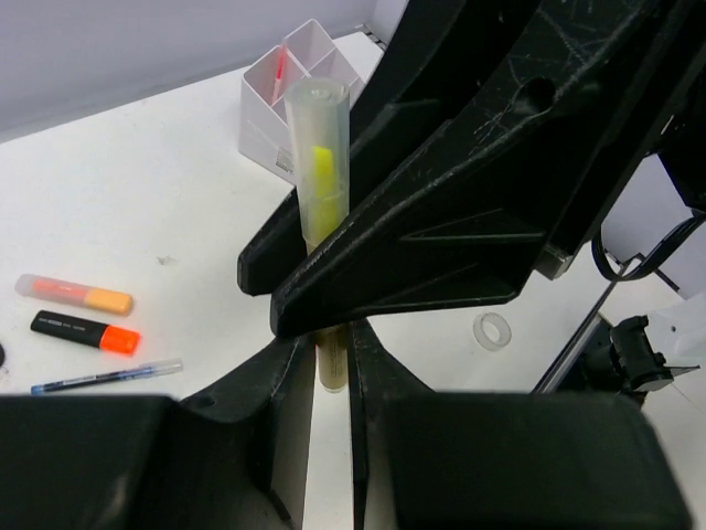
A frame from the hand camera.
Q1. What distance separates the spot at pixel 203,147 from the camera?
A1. Around 63.8 centimeters.

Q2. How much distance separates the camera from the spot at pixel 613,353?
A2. The spot at pixel 613,353 sits about 56.7 centimeters away.

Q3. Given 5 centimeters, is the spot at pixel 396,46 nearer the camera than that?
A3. No.

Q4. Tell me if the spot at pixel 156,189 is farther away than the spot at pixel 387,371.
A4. Yes.

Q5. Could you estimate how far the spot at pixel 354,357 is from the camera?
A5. 10.0 centimeters, roughly.

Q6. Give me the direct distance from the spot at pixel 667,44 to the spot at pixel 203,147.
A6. ~63.1 centimeters

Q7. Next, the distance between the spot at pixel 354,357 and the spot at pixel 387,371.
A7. Around 1.1 centimeters.

